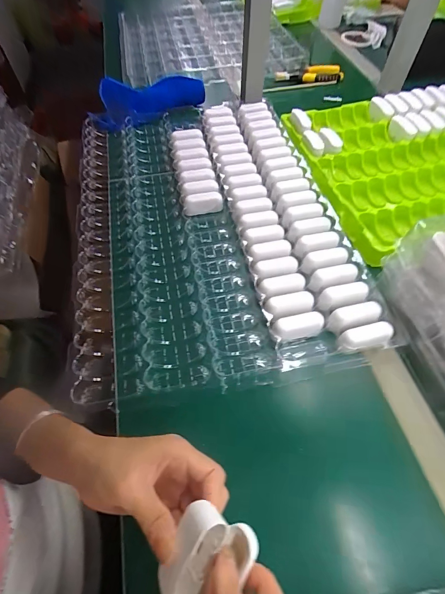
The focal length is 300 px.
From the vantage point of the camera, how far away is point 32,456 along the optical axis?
296 millimetres

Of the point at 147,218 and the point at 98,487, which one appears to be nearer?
the point at 98,487

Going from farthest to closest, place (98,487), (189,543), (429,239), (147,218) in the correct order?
(147,218)
(429,239)
(98,487)
(189,543)

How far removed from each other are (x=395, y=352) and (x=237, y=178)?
354mm

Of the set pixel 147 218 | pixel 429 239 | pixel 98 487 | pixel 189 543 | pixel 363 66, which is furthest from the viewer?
pixel 363 66

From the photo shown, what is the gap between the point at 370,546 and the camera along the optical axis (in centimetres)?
42.0

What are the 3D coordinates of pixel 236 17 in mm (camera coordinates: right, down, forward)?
(42, -820, 892)

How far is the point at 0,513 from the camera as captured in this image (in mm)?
256

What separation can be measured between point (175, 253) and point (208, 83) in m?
0.56

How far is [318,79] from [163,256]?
63.7 centimetres

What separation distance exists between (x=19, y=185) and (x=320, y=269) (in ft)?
3.13

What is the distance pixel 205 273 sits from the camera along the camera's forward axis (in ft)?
1.43

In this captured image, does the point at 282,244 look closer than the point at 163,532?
No

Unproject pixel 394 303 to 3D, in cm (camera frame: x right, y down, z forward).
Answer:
(22.9, 0.8, 40.5)

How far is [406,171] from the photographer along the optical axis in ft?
1.74

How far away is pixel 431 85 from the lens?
63.3 centimetres

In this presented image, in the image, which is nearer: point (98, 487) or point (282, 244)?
point (98, 487)

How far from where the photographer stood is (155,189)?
0.53m

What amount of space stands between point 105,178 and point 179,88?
32.6cm

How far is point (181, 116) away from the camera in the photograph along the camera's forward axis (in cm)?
64.1

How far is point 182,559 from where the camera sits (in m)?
0.19

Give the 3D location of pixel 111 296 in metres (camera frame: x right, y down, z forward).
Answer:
(-0.150, -0.001, 0.412)

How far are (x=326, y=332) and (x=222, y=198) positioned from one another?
269 millimetres
